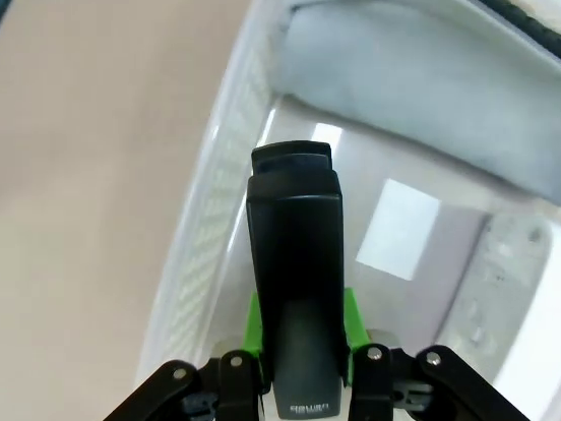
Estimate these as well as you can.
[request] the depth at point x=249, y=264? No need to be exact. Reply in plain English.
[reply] Its depth is about 8in.
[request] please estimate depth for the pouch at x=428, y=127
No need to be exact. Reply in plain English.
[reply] Maybe 6in.
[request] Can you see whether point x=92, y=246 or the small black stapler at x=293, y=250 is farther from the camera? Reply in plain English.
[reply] Point x=92, y=246, by depth.
